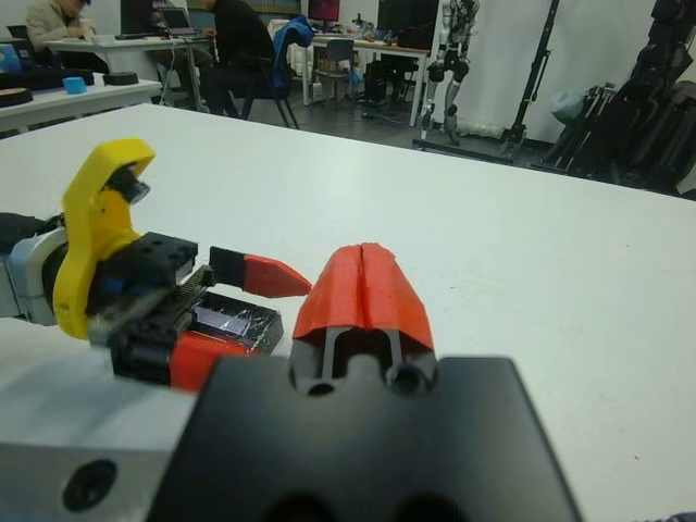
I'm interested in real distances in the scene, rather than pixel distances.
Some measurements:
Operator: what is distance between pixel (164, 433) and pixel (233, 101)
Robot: The distance of pixel (164, 433) from pixel (233, 101) is about 312 centimetres.
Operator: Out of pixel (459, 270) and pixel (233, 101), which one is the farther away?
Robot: Ranking pixel (459, 270) and pixel (233, 101) by depth, the farther comes out as pixel (233, 101).
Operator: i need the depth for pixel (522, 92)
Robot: Along the camera's viewing axis, pixel (522, 92) is 284 centimetres out.
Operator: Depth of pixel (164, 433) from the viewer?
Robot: Measured from the camera, pixel (164, 433) is 20 centimetres away.
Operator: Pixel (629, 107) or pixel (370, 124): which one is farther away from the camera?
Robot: Comparing how far pixel (629, 107) and pixel (370, 124) are from the camera, the farther is pixel (370, 124).
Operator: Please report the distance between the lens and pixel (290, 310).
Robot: The camera's distance to pixel (290, 310) comes out to 29 centimetres.
